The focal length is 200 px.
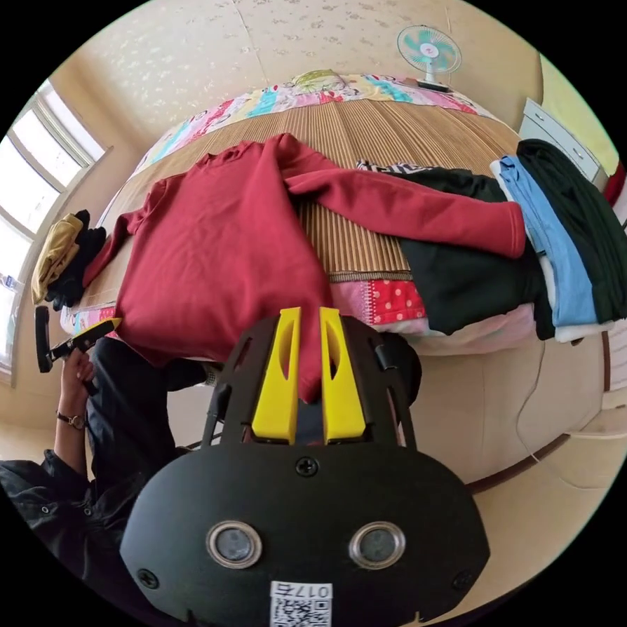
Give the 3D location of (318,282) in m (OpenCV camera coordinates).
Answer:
(0.006, -0.037, 0.240)

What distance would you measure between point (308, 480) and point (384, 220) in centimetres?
29.2

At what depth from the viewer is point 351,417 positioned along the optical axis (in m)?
0.063

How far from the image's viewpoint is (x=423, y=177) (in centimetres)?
27.7

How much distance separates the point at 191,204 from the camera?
1.145 feet

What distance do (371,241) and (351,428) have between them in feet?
0.880

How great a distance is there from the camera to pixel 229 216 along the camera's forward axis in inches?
12.22

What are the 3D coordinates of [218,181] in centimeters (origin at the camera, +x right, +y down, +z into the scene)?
(-20.9, -29.6, 35.3)

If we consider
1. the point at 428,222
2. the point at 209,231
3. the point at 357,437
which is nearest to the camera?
the point at 357,437

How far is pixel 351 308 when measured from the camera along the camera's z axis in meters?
0.264

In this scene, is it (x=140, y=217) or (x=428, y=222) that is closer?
(x=428, y=222)

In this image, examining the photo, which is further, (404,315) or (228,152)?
(228,152)

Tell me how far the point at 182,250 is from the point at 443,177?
50.5 cm

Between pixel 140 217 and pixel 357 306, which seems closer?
pixel 357 306

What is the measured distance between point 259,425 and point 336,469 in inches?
1.19

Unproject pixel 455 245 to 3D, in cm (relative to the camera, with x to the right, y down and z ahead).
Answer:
(19.3, -9.2, 21.9)

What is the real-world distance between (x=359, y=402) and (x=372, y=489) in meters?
0.033

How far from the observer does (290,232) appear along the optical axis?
26.3cm

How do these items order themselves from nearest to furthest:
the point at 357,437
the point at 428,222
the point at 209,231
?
the point at 357,437 < the point at 428,222 < the point at 209,231

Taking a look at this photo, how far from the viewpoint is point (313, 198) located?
0.998ft

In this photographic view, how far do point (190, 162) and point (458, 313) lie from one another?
36.07 inches

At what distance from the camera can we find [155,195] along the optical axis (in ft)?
1.186

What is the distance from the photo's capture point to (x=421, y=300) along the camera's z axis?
0.243 meters
